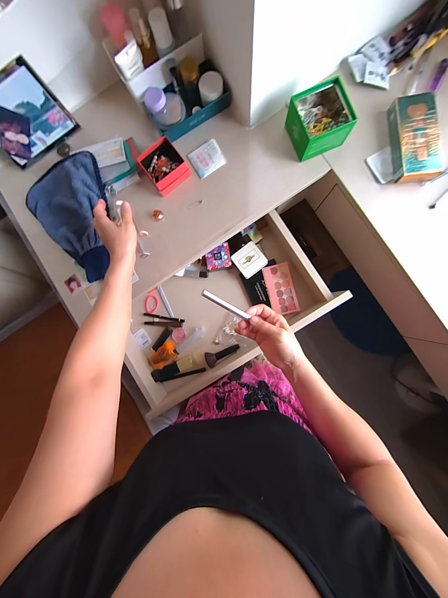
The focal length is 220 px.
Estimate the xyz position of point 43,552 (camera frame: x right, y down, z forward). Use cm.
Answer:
(-13.7, 19.3, 16.7)

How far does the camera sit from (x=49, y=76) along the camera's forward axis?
48.1 centimetres

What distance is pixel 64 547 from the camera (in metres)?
0.172

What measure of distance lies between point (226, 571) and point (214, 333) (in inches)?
19.64

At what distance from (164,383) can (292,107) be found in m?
0.763

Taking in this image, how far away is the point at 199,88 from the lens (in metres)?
0.496

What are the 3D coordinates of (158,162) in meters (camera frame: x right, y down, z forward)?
(-0.156, -0.325, 0.521)

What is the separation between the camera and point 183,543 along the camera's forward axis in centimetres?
17.6

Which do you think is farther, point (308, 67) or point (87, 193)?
point (308, 67)

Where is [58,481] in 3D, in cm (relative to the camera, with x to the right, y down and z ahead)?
(-15.9, 17.5, 21.0)

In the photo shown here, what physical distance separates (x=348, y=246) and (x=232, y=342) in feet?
1.431

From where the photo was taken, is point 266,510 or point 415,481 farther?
point 415,481

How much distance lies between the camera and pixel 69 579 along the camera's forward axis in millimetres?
158

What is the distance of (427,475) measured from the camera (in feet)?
3.923

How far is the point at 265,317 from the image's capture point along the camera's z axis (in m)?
0.401

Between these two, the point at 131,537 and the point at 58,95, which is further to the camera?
the point at 58,95

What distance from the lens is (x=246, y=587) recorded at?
0.150 m

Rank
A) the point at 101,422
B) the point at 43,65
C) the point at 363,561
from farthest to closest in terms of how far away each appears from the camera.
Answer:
the point at 43,65 → the point at 101,422 → the point at 363,561

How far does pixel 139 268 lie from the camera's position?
0.546 meters

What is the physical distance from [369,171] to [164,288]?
59.5cm

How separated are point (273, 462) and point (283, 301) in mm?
430

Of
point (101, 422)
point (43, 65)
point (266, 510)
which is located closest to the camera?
point (266, 510)

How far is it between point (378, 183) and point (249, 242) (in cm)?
32.1
